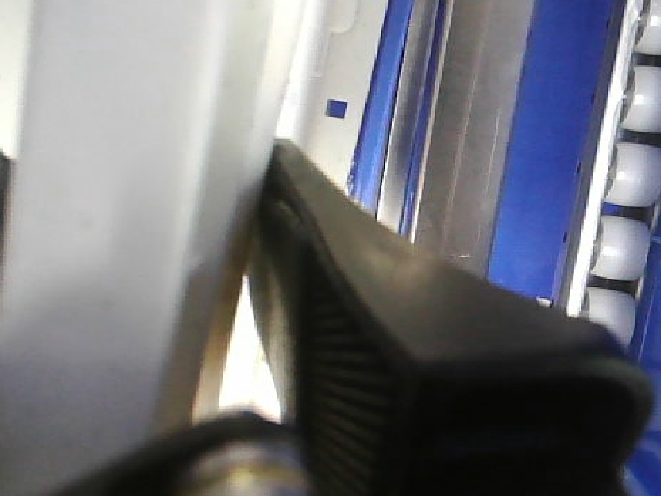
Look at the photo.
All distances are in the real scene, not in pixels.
- the spot at (476, 128) to the spot at (361, 250) straight line: 18.9 centimeters.
- Distance (the spot at (603, 220), the spot at (61, 435)): 27.0 centimeters.
- greater camera distance (the spot at (518, 338), the spot at (361, 250)): The spot at (361, 250).
- the spot at (476, 128) camera range: 26.0 centimeters.
- depth diff the spot at (603, 220) - the spot at (312, 215): 20.9 centimeters.
- line length the spot at (312, 215) to the spot at (518, 338): 3.9 centimeters.
- measured depth of the spot at (140, 356): 7.9 centimeters.
